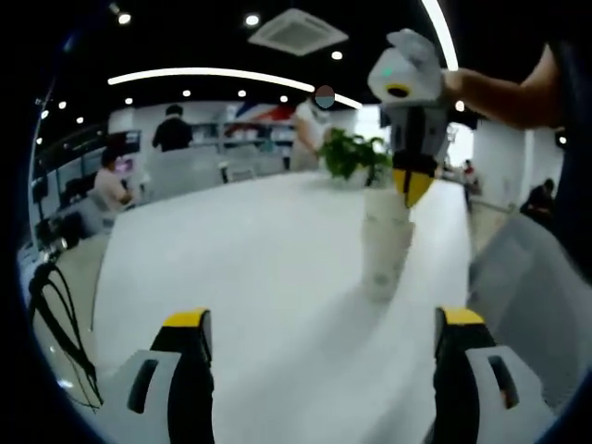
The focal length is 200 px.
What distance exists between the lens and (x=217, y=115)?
4229 mm

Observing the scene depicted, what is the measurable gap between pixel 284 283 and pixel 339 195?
59.4 centimetres

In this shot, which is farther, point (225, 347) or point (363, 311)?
point (363, 311)

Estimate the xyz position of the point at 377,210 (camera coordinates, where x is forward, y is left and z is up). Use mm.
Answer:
(231, -75, 21)

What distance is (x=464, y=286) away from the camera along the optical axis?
10.74 inches

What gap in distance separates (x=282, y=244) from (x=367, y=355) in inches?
11.36

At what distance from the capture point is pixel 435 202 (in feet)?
2.731

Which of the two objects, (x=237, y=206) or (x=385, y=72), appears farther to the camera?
(x=237, y=206)

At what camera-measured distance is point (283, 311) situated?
0.244 m

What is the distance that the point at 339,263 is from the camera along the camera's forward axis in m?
0.356

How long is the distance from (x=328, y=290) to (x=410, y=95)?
0.907ft

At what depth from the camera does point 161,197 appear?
0.798 metres

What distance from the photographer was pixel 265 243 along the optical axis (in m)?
0.417

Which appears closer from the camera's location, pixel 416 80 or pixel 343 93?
pixel 416 80

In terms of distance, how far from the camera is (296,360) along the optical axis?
17.5cm

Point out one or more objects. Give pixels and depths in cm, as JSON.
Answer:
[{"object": "potted green plant", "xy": [356, 153], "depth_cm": 82.8}, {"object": "white table", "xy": [241, 268], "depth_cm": 32.6}]

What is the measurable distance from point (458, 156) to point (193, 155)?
18.721ft

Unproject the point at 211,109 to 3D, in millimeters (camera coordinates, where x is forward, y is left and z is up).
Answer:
(4047, 2801, 3165)
